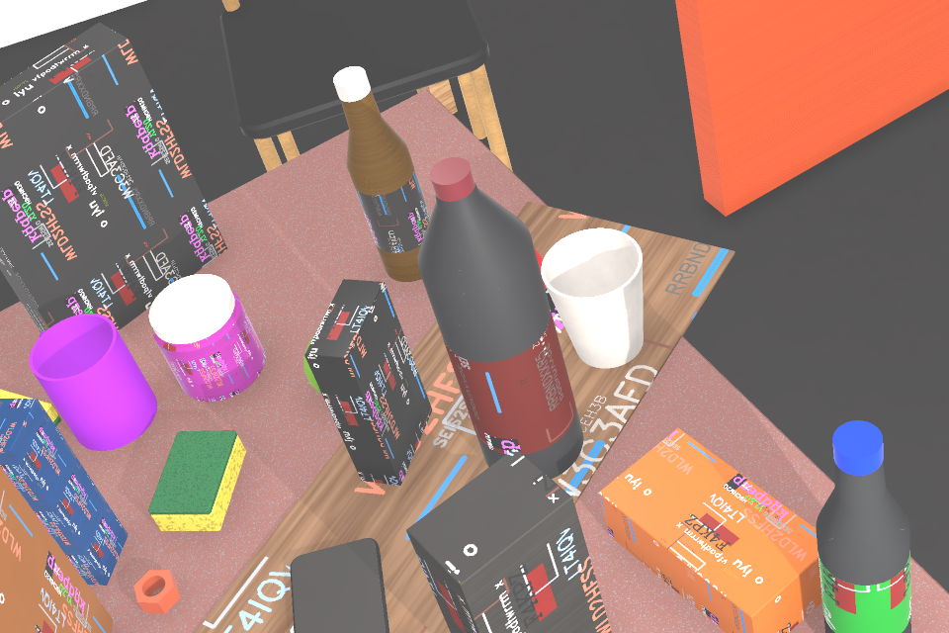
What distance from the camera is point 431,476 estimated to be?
1.235 meters

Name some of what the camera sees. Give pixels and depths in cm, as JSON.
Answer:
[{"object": "box", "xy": [95, 187], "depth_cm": 137.2}, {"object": "cup", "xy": [594, 273], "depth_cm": 128.3}]

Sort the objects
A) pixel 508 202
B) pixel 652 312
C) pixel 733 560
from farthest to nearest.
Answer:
pixel 508 202 → pixel 652 312 → pixel 733 560

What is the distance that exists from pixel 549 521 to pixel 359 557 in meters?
0.274

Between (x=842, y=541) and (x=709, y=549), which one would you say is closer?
(x=842, y=541)

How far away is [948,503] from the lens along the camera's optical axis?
211.2 centimetres

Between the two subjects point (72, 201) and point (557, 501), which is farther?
point (72, 201)

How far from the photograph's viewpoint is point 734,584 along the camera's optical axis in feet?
3.374

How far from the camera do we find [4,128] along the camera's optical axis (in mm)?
1281

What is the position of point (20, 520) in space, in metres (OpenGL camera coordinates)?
(-0.340, -0.153, -1.070)

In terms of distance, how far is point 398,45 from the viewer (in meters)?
2.445

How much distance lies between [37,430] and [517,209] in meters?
0.545

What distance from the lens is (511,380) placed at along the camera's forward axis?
43.80 inches

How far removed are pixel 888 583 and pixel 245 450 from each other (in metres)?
0.605

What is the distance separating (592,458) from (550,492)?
24.7 cm

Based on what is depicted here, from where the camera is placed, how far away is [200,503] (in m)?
1.234

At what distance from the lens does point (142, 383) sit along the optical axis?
134.8 cm

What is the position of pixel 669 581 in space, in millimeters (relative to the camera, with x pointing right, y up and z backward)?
(150, -204, -1101)
